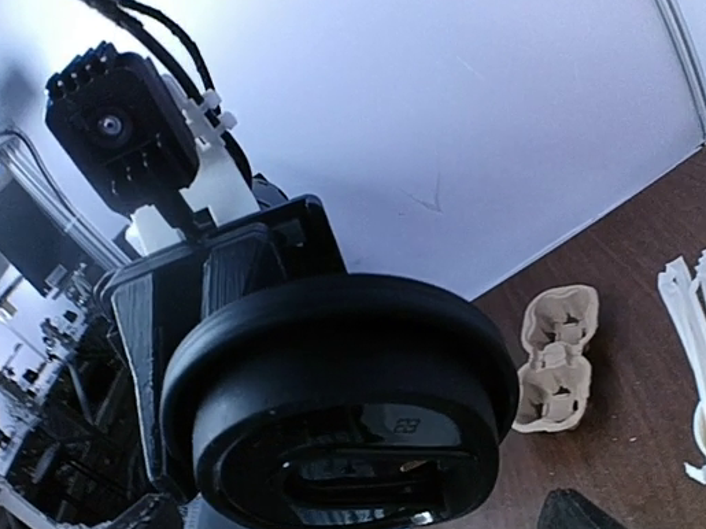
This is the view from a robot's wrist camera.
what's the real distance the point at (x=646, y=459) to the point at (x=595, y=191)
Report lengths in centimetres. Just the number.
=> 49.0
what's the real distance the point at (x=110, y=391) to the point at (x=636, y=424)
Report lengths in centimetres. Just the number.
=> 372.1
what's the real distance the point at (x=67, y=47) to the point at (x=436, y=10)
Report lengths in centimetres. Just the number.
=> 55.8
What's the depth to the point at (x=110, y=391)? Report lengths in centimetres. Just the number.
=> 327.1
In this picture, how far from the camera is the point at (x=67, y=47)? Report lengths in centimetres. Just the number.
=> 57.3
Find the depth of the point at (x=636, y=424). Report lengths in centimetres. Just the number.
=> 42.1
